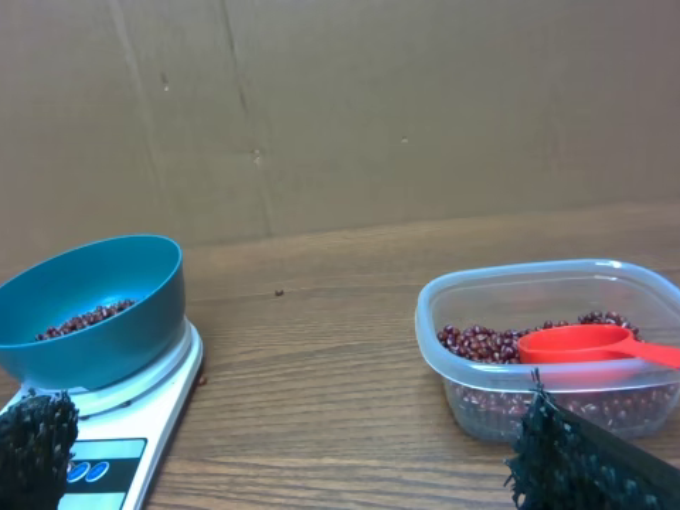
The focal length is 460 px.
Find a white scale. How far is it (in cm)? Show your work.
Pixel: (129, 411)
Opposite edges: (69, 391), (171, 434)
Apparent size = sqrt((171 - 69)^2 + (434 - 391)^2) = 111 px
Actual size: about 8.2 cm
Depth = focal length * actual size / apparent size = 460 * 8.2 / 111 = 34.0 cm
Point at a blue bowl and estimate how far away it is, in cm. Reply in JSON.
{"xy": [123, 268], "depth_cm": 44.9}
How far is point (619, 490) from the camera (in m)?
0.067
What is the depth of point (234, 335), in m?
0.452
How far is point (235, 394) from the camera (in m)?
0.374
